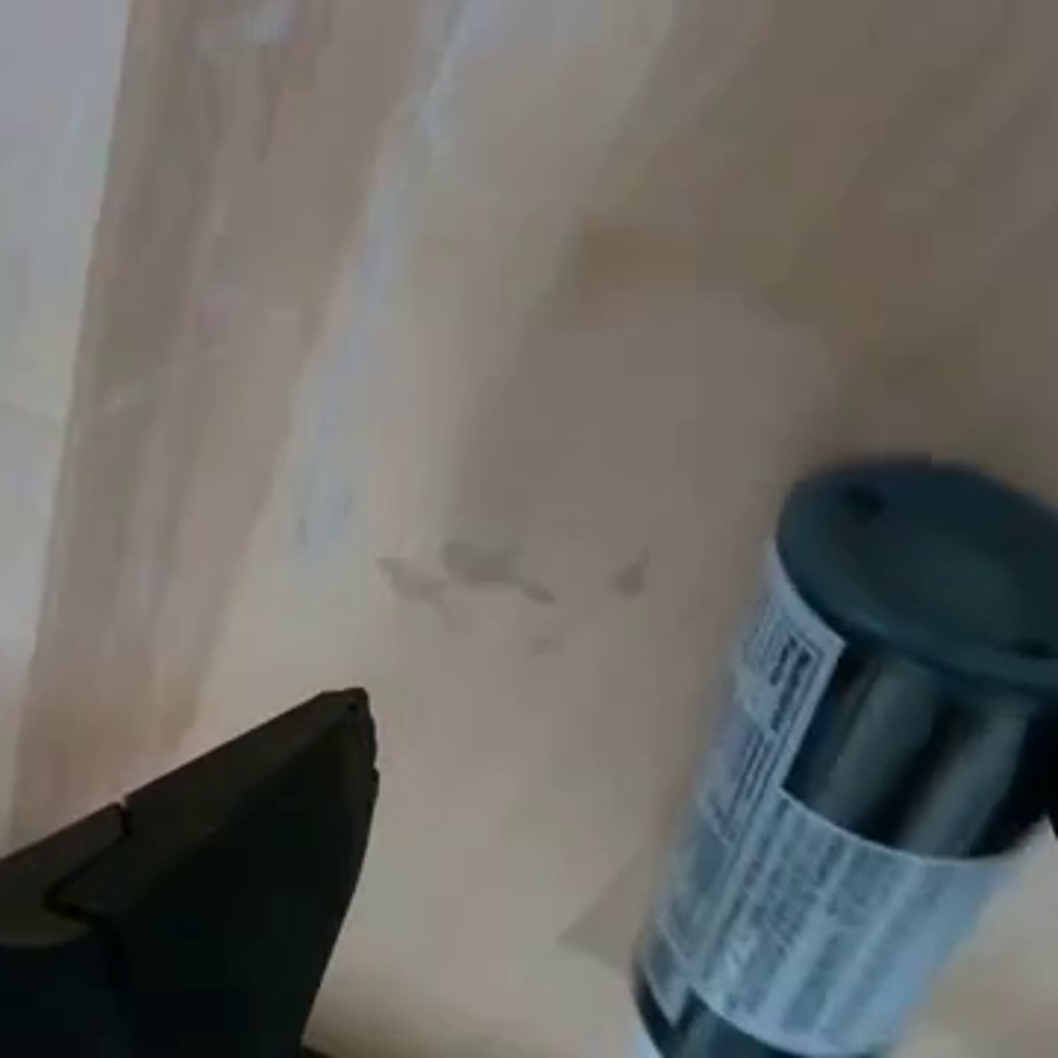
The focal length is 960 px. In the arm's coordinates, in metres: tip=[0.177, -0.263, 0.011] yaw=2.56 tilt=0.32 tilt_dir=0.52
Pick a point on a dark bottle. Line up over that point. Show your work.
Dark bottle: pixel (883, 747)
Spot straight below the gripper: (714, 561)
Gap right in the image ≈ 0.018 m
Gap up in the image ≈ 0.011 m, after correcting for the viewing angle (in raw pixels, the point is below the landing spot)
Image right, in the arm's axes = (cos(yaw), sin(yaw)) = (cos(2.56), sin(2.56)) = (-0.836, 0.549)
Image up, in the arm's axes = (-sin(yaw), cos(yaw)) = (-0.549, -0.836)
Move = gap right × image right + gap up × image up = 0.018 × (-0.836, 0.549) + 0.011 × (-0.549, -0.836) = (-0.021, 0.001) m
Target = tip + move = (0.177, -0.263) + (-0.021, 0.001) = (0.156, -0.262) m
Length of the move = √((-0.021)² + 0.001²) = 0.021 m
Lined up before the move (within 0.02 m)? 0.021 ≥ 0.02, so no
